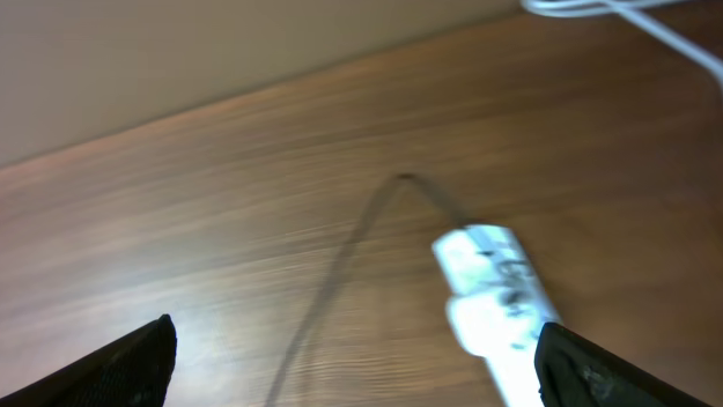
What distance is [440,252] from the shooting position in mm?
348

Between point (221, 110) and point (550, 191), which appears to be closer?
point (550, 191)

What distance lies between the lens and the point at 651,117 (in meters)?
0.376

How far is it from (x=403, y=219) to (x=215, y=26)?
29.0 centimetres

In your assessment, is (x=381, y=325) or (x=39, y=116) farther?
(x=39, y=116)

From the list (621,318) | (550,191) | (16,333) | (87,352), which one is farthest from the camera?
(16,333)

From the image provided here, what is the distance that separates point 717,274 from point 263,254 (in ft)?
1.371

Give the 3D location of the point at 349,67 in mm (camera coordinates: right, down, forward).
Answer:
(-15, -172, 475)

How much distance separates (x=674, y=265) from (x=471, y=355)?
19.3 centimetres

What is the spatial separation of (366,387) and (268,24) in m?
0.388

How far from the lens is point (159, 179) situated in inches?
18.67

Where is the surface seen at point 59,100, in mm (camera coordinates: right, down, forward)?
(-374, -128, 454)

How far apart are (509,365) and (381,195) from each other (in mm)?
199

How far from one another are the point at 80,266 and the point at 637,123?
0.647 m

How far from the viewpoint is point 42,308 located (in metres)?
0.442

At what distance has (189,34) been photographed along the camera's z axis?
405 mm

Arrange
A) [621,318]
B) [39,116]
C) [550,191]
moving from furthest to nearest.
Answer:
1. [39,116]
2. [550,191]
3. [621,318]

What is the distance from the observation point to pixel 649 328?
1.033ft

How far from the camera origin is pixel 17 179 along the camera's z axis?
1.728 ft

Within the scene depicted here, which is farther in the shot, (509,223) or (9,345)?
(9,345)

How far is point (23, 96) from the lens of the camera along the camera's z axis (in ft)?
1.445

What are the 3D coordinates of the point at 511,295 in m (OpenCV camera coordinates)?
(0.116, 0.071, 0.291)

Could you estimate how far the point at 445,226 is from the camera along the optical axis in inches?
14.95
